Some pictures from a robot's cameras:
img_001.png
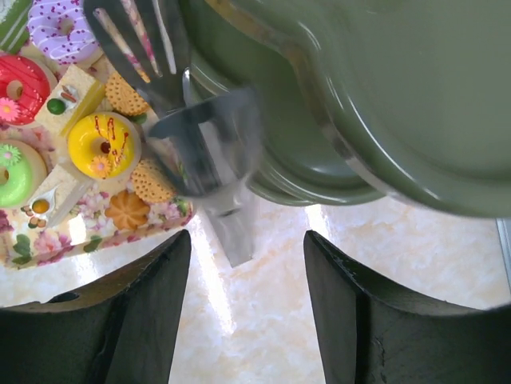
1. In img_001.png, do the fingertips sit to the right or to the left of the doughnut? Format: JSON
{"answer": "right"}
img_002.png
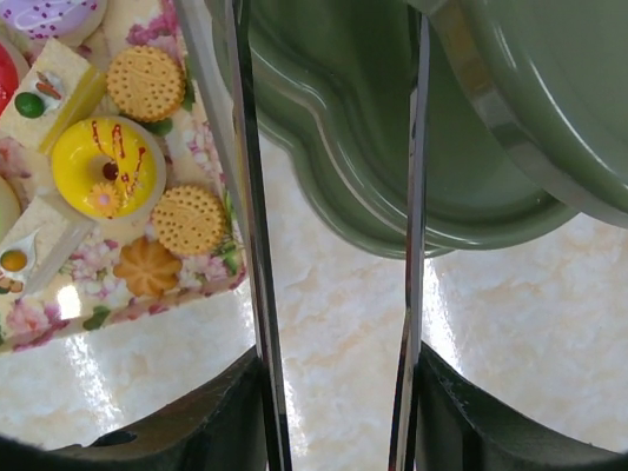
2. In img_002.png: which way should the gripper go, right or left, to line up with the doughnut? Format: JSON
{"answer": "left"}
